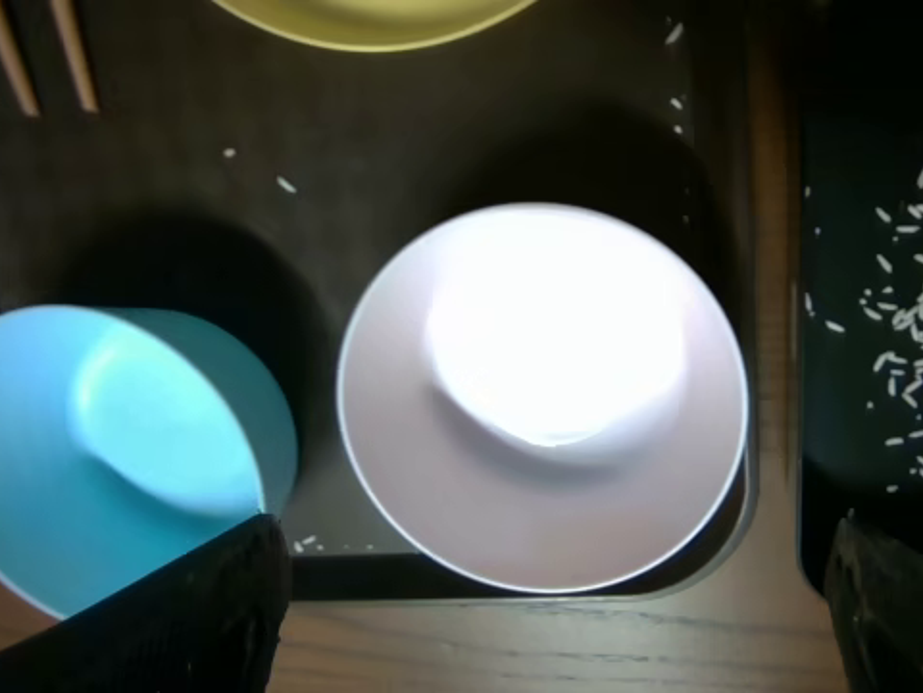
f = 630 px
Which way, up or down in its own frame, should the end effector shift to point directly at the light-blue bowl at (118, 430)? down
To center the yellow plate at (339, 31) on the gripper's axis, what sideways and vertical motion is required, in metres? 0.067 m left, then 0.079 m up
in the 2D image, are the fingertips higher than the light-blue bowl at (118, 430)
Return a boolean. false
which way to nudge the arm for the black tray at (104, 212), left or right left
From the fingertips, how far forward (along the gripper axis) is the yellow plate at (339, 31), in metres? 0.145 m
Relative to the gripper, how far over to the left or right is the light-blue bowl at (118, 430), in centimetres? 17.6 cm left
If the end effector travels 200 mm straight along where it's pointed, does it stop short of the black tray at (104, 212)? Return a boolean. false
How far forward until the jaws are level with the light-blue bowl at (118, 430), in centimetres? 14.0 cm
